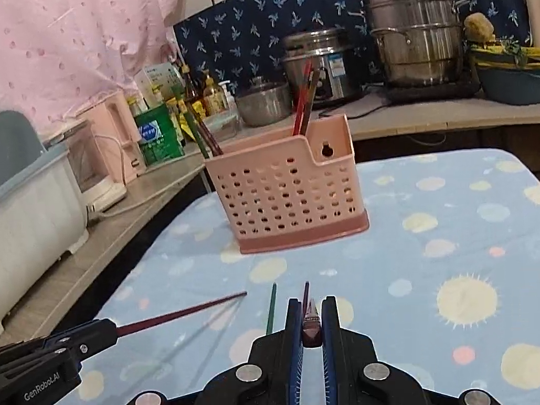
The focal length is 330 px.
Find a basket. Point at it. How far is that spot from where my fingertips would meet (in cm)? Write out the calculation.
Where the fingertips would meet: pixel (316, 319), depth ≈ 12.9 cm
Basket: pixel (289, 190), depth ≈ 39.9 cm
Forward = object depth - fingertip depth = 39.9 - 12.9 = 27.0 cm
Right of the fingertips ≈ -3.1 cm
Down from the fingertips ≈ -8.4 cm
Total distance = sqrt(forward^2 + right^2 + down^2) = sqrt(27.0^2 + (-3.1)^2 + (-8.4)^2) = 28.4 cm
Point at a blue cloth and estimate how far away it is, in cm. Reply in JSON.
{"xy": [233, 39], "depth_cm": 115.8}
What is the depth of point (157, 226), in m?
0.617
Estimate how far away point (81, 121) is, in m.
0.577
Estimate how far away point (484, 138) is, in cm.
74.9
